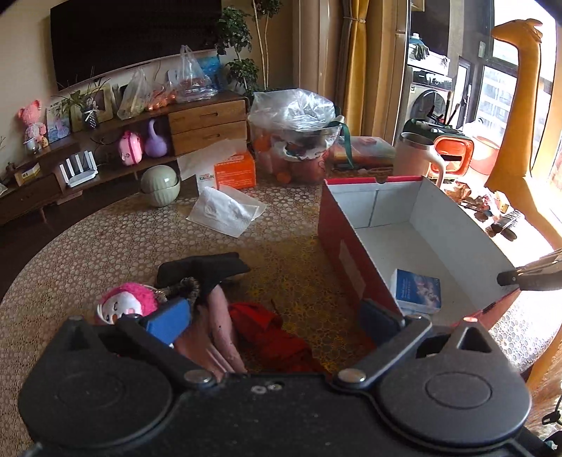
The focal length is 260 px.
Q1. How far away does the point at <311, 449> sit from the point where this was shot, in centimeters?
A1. About 3.8 cm from the camera.

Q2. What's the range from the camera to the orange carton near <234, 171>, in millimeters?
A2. I'd say 530 mm.

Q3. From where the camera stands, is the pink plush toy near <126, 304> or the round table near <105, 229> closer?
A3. The pink plush toy sits closer.

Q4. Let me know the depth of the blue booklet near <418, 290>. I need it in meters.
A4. 0.310 m, roughly.

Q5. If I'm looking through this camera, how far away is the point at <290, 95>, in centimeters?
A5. The camera is 44.1 cm from the point at <290, 95>.

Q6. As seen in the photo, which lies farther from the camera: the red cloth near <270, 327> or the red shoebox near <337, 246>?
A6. The red shoebox is farther.

